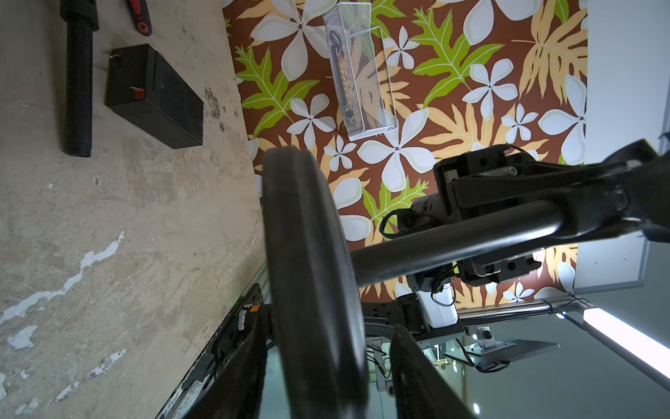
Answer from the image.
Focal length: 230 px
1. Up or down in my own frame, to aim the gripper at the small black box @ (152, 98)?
up
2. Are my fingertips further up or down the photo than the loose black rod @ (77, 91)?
down
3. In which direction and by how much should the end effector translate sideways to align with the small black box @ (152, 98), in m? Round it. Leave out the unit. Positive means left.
0.20
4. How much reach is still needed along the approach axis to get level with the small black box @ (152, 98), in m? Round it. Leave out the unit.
0.22
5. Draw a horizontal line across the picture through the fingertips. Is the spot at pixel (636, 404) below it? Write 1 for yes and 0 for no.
1
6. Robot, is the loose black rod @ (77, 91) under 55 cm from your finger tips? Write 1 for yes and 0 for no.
1
